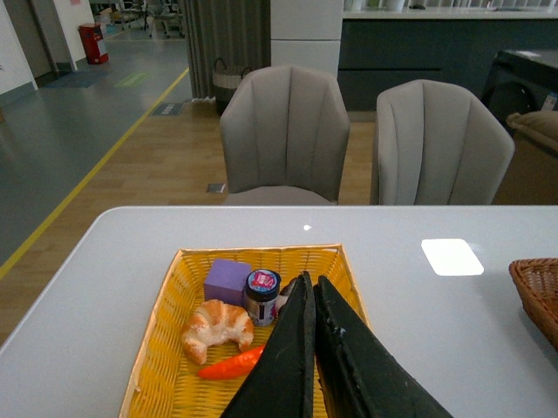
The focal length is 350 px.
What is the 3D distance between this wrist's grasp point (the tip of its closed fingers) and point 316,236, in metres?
0.62

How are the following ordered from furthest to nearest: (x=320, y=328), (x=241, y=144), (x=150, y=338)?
(x=241, y=144), (x=150, y=338), (x=320, y=328)

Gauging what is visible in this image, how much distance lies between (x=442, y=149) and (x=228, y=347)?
3.316 ft

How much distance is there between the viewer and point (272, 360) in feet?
0.22

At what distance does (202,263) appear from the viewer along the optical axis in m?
0.57

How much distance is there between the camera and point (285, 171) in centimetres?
138.4

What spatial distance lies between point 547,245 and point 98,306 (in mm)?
849

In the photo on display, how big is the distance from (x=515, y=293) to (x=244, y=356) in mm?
467

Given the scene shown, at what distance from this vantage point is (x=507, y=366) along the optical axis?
1.552 feet

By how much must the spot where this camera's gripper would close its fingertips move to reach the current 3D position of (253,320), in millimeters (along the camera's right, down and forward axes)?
(-45, 135, 402)

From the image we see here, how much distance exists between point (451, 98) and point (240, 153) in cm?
74.1

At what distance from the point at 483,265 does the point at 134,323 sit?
0.62m

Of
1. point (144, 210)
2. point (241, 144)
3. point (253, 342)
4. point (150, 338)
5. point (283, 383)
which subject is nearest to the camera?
point (283, 383)

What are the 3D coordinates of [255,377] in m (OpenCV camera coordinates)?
(-0.004, 0.030, 0.063)

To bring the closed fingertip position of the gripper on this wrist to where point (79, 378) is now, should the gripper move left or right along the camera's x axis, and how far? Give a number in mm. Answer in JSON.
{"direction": "left", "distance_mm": 274}

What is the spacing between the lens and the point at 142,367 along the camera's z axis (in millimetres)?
396

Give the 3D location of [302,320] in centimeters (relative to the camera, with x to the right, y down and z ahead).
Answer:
(0.5, 2.4, 7.8)

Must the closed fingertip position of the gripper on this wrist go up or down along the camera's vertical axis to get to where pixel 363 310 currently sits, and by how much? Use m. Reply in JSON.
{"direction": "down", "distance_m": 0.109}

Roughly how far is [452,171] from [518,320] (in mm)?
778

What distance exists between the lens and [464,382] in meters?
0.45

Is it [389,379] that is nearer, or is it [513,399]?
[389,379]

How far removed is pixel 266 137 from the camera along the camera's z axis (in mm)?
1292

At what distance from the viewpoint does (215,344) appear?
47.3 centimetres

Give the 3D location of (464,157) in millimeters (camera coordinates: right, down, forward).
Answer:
(634, -192, 1177)

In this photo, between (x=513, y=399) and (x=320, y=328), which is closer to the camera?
(x=320, y=328)

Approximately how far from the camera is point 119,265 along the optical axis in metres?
0.65

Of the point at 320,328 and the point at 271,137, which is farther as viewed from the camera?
the point at 271,137
